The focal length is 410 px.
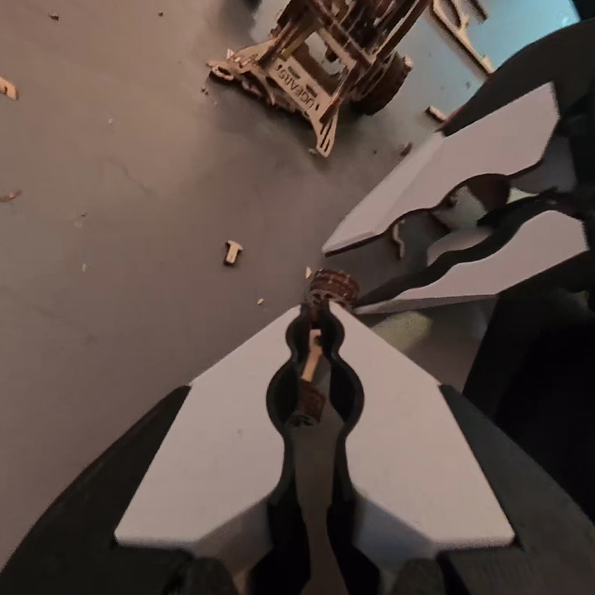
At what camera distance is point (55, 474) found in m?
0.116

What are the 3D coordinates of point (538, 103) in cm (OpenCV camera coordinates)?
(9.0, -7.0, 15.7)

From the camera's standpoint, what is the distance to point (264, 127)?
205 millimetres

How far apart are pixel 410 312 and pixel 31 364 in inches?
7.11

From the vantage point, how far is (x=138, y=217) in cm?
15.6

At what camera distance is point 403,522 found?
0.197ft

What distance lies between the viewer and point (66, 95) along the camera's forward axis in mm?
155

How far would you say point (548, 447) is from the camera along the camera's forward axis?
22.1cm

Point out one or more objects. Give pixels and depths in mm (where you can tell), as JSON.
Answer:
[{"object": "half-built wooden buggy", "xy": [336, 22], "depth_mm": 178}, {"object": "axle", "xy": [312, 355]}]

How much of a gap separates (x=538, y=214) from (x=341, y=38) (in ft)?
0.353

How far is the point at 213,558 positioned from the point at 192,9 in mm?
219

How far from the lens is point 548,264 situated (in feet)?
0.566

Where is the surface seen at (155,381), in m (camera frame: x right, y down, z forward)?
(-0.048, 0.030, 0.140)

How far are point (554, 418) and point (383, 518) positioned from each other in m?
0.222

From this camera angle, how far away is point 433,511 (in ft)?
0.203
